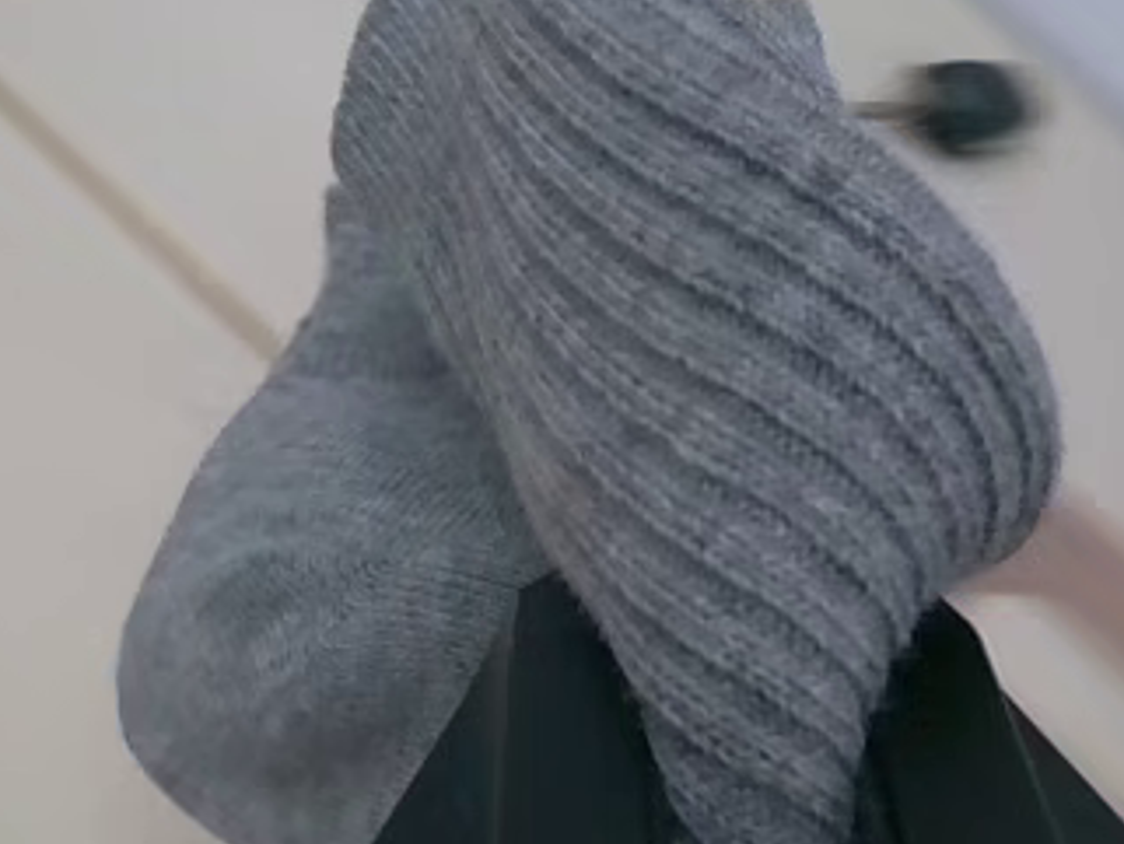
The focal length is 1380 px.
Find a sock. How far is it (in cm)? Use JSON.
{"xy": [758, 383], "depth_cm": 7.1}
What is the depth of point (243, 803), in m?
0.113
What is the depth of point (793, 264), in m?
0.072
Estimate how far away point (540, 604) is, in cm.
7.9
